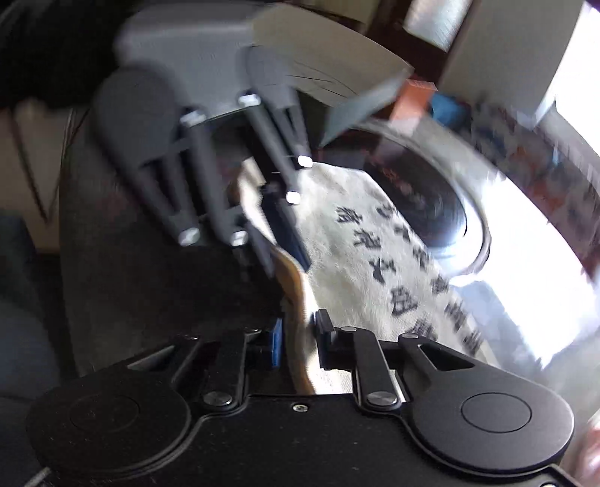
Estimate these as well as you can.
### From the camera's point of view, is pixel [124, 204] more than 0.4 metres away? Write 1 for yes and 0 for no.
0

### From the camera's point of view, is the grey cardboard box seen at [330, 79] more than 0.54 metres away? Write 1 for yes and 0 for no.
0

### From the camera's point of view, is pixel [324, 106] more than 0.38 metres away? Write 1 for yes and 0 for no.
0

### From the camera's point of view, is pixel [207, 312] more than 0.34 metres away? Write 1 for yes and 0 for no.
0

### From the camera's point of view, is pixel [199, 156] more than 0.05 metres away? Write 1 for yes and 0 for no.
1

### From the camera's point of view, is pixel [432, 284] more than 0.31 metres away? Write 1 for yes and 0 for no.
0

